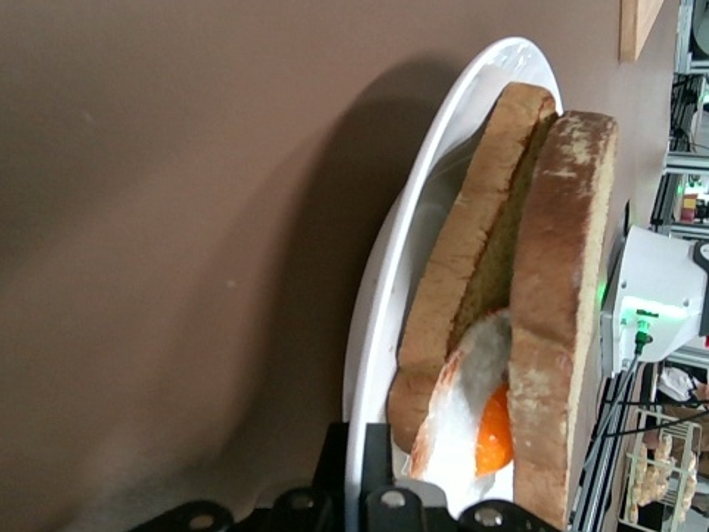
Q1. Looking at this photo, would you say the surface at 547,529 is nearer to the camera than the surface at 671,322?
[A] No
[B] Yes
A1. [B]

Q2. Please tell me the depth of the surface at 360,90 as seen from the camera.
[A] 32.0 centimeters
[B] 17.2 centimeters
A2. [B]

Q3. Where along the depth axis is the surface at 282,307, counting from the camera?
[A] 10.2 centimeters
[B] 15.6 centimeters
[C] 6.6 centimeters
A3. [B]

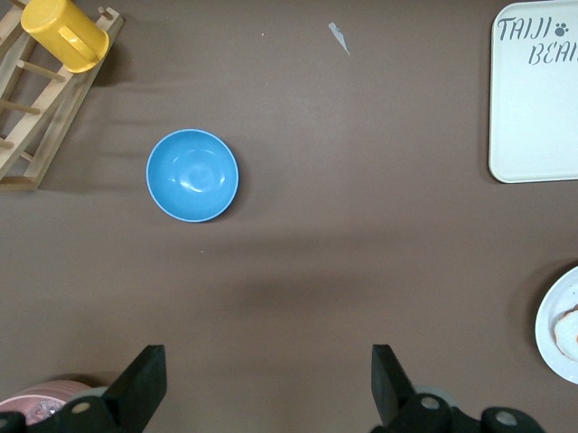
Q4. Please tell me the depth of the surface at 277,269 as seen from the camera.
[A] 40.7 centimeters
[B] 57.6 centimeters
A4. [B]

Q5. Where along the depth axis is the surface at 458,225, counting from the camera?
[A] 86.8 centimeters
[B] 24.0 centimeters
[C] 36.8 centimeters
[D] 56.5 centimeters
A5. [D]

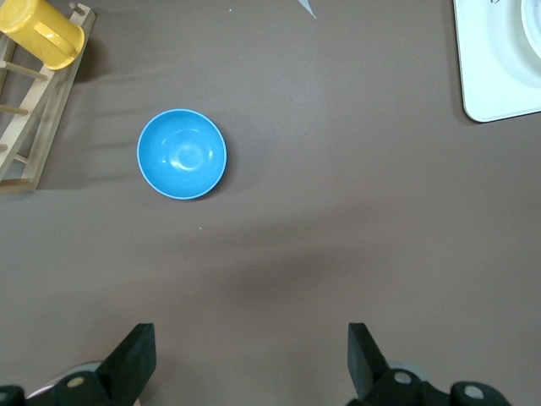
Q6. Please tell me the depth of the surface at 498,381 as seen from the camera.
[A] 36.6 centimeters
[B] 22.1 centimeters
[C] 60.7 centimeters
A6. [C]

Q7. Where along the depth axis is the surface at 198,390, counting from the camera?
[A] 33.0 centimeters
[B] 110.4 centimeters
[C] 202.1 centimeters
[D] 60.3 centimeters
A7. [D]

